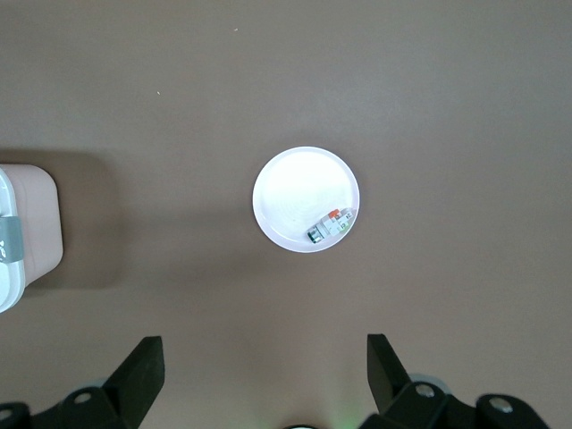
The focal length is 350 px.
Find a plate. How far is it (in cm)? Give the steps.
Location: (290, 193)
Endpoints: (252, 199), (359, 199)
Size in the image = 359 - 252 = 107 px
Real size ~ 18.7 cm
Distance = focal length * real size / size in the image = 350 * 18.7 / 107 = 61.2 cm
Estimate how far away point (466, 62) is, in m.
0.57
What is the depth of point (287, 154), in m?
0.59
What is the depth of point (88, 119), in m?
0.60
